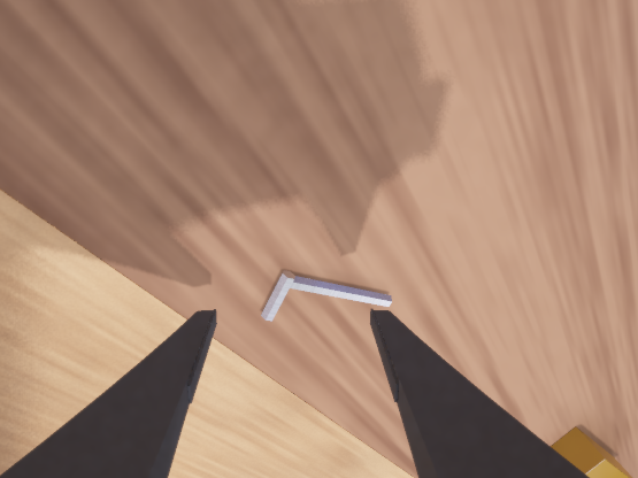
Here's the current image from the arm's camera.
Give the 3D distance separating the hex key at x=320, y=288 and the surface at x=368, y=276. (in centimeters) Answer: 1.8 cm
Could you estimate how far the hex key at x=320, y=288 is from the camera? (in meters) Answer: 0.152 m
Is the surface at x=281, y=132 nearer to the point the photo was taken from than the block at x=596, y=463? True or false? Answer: true
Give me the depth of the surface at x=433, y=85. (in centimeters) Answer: 13.3 cm
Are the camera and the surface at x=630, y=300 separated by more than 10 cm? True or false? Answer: true
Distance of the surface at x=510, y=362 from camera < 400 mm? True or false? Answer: true
